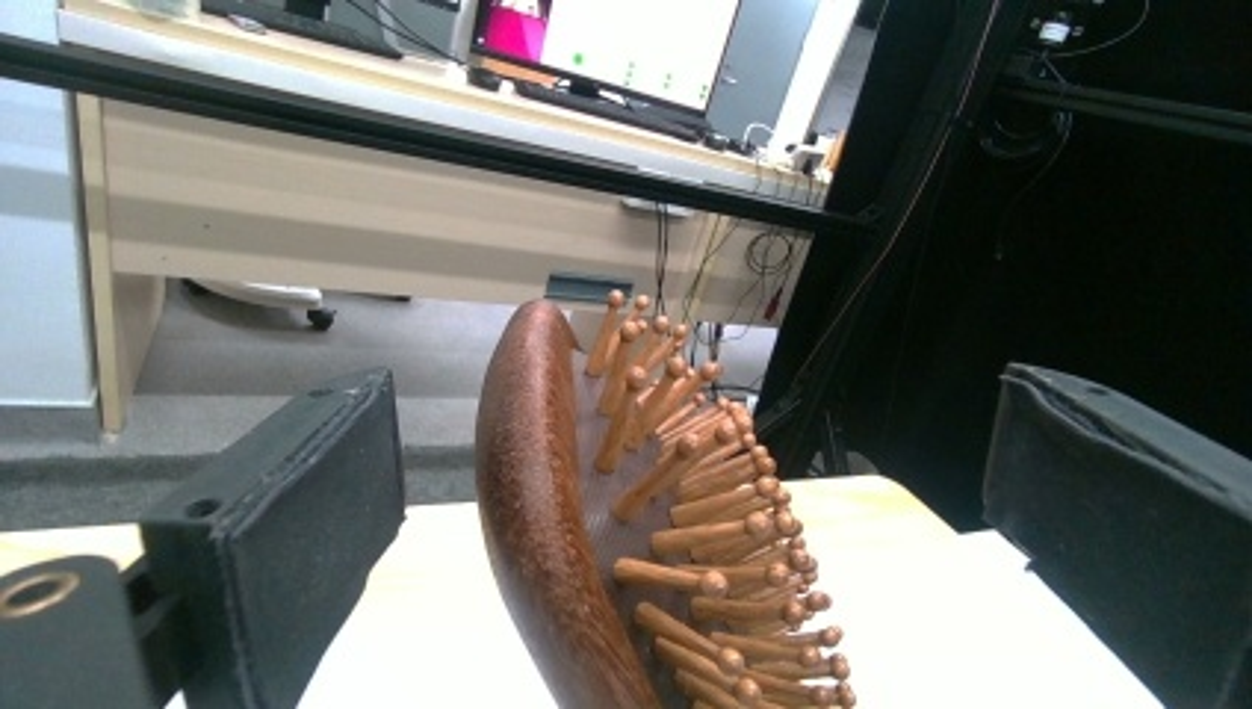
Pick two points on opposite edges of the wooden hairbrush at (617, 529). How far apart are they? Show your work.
Actual size ≈ 3.7 cm
Edges: (497, 573), (772, 474)
Size in the image = √((772 - 497)² + (573 - 474)²) = 292 px
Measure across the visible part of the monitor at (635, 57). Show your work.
Actual size ≈ 57.3 cm
Edges: (491, 57), (721, 57)
Size in the image = 721 - 491 = 230 px
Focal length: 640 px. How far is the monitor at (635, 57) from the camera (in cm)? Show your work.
Distance = focal length × actual size / size in the image = 640 × 57.3 / 230 = 159.4 cm
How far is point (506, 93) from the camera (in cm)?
131.9
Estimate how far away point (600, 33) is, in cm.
148.8
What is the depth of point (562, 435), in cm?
7.5
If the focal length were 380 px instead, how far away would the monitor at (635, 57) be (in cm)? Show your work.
Distance = focal length × actual size / size in the image = 380 × 57.3 / 230 = 94.7 cm
